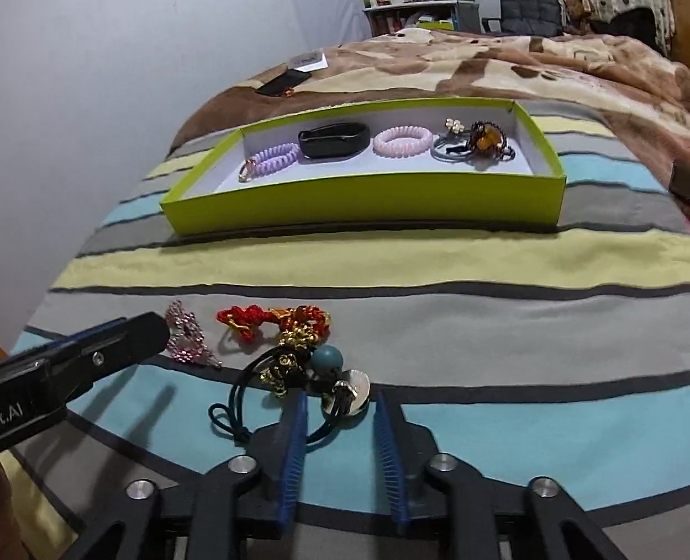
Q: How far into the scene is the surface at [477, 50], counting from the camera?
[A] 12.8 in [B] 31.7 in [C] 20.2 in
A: [B]
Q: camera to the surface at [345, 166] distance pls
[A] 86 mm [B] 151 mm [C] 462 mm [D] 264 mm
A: [D]
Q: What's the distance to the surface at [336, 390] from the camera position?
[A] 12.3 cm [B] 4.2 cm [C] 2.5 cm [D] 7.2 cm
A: [A]
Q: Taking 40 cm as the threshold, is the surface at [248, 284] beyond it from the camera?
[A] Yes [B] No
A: [B]
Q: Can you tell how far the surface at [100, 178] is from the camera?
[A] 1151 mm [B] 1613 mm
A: [A]
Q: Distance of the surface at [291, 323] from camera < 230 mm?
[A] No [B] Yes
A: [B]
